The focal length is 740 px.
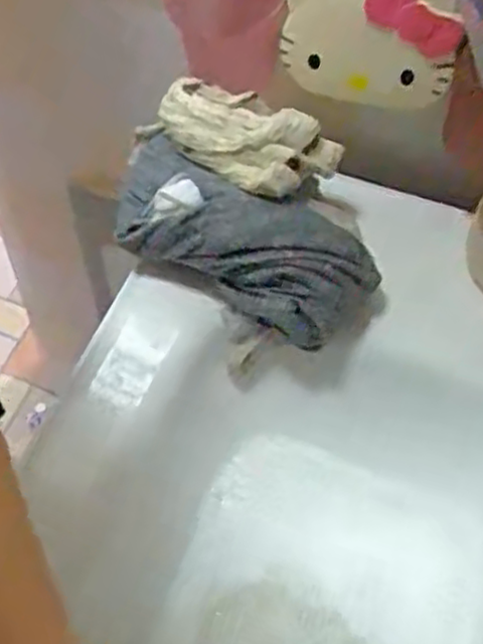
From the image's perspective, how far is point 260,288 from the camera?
546mm

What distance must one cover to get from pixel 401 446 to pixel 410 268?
0.153 meters

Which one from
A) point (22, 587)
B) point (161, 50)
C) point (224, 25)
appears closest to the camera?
point (22, 587)

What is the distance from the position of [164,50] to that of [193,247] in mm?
242

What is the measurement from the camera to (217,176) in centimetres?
54.8

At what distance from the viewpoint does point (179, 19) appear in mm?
652

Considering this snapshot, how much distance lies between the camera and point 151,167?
22.40 inches

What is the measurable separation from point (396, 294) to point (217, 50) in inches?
10.17

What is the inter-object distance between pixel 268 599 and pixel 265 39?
1.439 ft

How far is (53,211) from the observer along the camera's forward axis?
96.6 centimetres

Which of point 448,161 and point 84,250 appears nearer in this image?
point 448,161

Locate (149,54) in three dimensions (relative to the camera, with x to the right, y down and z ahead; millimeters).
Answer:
(-88, -256, 707)

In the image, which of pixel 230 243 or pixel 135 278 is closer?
pixel 230 243

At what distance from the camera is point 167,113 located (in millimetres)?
558

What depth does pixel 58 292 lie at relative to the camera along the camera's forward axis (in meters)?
1.045

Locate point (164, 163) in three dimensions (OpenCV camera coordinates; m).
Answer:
(-0.058, -0.119, 0.557)

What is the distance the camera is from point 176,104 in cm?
55.1

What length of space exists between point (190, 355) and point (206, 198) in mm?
152

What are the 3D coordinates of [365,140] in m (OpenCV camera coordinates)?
(0.104, -0.152, 0.625)

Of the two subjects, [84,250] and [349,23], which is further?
[84,250]

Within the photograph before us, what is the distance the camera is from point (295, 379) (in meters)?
0.663

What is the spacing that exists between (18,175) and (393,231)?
554 millimetres

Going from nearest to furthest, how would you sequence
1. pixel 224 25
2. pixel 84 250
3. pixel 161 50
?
pixel 224 25 < pixel 161 50 < pixel 84 250
